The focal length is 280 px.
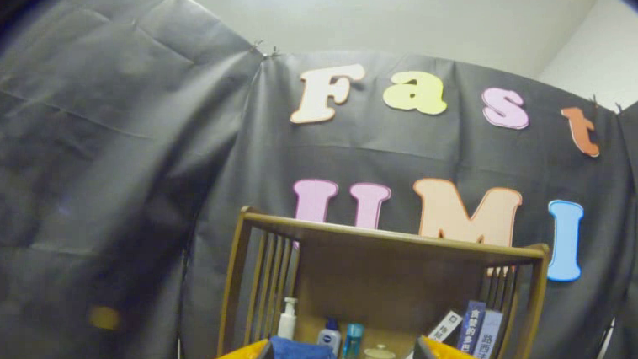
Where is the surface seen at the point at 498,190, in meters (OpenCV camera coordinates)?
(0.540, 0.012, 0.713)

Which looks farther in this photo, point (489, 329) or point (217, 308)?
point (217, 308)

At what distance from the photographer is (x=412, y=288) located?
65.1cm

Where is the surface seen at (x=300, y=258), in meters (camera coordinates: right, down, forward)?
(-0.059, 0.261, 0.775)

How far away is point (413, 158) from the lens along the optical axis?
2.748 ft

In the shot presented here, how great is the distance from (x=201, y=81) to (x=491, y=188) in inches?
42.90

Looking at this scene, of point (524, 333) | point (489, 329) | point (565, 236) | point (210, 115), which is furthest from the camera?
point (210, 115)

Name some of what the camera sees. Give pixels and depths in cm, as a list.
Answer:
- small dark-capped bottle (331,337): 59.5 cm
- lidded ceramic cup (379,358): 50.2 cm
- white pump bottle (286,320): 61.7 cm

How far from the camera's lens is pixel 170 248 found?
2.435ft

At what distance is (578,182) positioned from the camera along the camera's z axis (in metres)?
0.659

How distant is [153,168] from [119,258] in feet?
0.977

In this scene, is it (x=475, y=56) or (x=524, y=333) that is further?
(x=475, y=56)

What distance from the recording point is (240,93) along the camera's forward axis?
3.661ft

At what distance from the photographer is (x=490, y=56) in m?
1.134

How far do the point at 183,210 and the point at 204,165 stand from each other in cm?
18.3

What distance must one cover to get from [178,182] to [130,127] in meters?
0.262

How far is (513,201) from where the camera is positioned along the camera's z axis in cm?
68.6

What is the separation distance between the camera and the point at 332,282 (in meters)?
0.719
